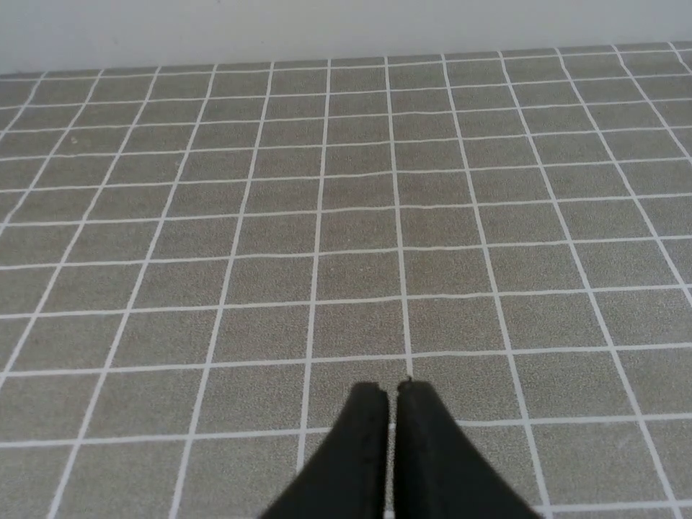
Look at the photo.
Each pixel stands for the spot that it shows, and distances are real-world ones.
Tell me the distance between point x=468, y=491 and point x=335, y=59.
51.5 cm
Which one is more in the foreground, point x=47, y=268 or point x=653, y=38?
point x=47, y=268
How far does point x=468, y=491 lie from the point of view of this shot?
7.8 cm
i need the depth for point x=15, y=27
53.6 cm
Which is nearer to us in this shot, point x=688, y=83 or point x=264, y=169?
point x=264, y=169
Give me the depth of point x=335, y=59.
55.3 cm
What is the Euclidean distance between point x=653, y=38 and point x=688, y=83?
8.0 cm
